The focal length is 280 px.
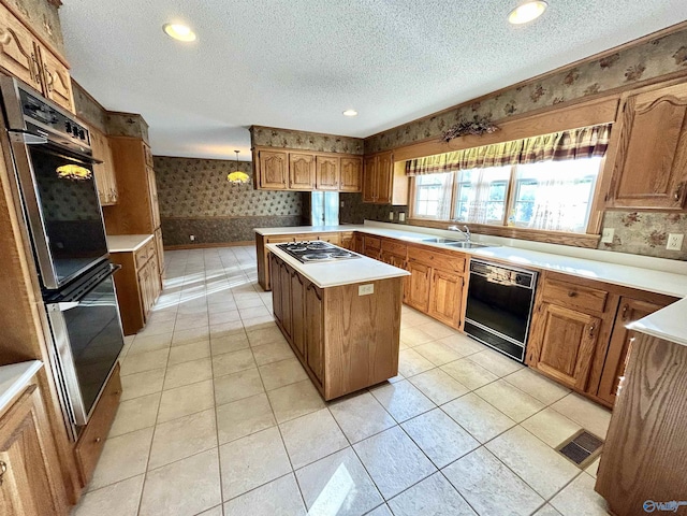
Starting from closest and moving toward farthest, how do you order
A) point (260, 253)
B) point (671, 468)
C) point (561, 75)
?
point (671, 468) → point (561, 75) → point (260, 253)

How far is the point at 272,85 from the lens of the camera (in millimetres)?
2557

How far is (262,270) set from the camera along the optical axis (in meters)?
4.30

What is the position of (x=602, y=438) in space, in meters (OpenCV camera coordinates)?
(1.54, 1.07, 1.66)

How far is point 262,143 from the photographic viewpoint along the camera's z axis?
13.4 ft

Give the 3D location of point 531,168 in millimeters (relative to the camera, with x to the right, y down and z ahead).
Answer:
(1882, -895, 2791)

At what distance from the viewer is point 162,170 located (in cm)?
703

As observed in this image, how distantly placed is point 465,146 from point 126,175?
13.4 ft

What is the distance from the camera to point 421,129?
373 cm

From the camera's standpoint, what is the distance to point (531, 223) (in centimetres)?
279

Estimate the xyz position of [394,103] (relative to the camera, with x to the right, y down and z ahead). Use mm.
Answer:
(560, -1692, 3068)

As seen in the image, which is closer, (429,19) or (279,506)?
(279,506)

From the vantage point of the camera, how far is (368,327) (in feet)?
6.38

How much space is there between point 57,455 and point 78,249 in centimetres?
88

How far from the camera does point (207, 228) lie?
7.62m

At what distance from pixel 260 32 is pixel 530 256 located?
2.70 m

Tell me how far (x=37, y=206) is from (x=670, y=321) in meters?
2.57

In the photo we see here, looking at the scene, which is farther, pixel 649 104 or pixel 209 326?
pixel 209 326

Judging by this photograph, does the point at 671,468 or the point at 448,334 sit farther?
the point at 448,334

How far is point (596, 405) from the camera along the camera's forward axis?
75.5 inches

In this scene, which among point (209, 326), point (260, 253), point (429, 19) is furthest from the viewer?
point (260, 253)

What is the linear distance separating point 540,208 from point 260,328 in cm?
308

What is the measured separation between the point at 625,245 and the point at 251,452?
299 centimetres
